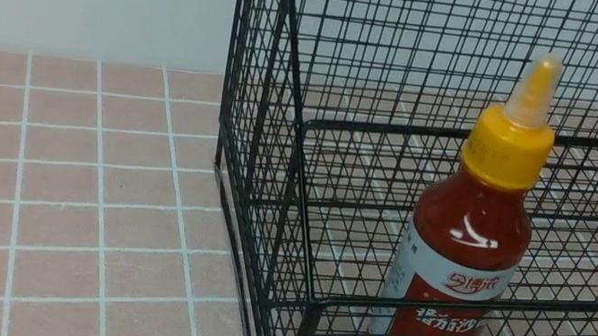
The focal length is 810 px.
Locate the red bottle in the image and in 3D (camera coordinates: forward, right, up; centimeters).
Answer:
[474, 232], at (33.0, 7.2, -2.6)

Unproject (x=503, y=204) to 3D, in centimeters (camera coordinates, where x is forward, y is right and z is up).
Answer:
(33.2, 8.4, -1.5)

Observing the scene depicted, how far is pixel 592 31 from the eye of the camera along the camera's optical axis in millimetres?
699

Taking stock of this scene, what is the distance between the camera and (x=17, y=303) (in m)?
0.430

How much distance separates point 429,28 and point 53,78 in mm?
292

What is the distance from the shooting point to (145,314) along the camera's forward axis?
1.446 feet

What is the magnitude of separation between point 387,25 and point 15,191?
12.01 inches

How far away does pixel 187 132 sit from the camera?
57.8 centimetres

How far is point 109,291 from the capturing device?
1.472 feet

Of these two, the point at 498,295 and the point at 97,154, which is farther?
the point at 97,154

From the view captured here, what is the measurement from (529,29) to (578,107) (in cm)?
9.7

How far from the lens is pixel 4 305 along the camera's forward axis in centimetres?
42.7

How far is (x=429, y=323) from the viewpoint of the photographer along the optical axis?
34.8cm

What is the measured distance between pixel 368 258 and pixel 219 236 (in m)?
0.095

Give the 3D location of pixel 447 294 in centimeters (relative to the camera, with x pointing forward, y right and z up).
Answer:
(33.8, 6.3, -5.3)

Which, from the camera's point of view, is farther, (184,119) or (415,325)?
(184,119)

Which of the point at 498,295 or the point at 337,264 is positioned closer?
the point at 498,295

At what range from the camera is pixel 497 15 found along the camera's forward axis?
657mm
